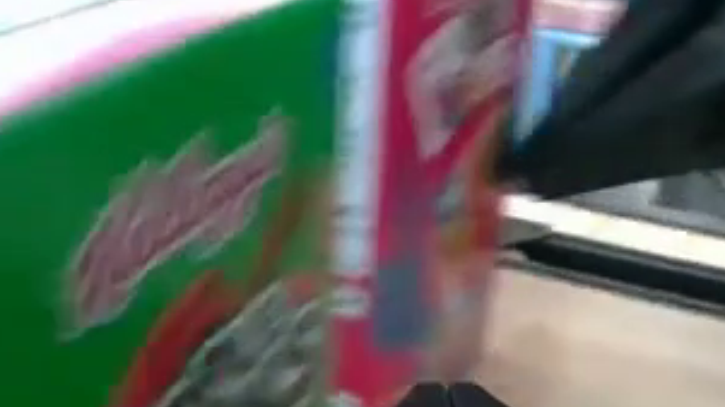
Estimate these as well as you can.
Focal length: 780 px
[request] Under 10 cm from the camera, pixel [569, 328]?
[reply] Nope.
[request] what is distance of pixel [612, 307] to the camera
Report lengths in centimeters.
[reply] 24.7 cm.
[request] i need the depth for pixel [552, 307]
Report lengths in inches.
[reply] 9.7 in.
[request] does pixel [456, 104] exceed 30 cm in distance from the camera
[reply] Nope.
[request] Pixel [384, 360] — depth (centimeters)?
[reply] 15.6 cm.
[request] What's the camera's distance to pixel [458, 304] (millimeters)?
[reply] 188 mm.
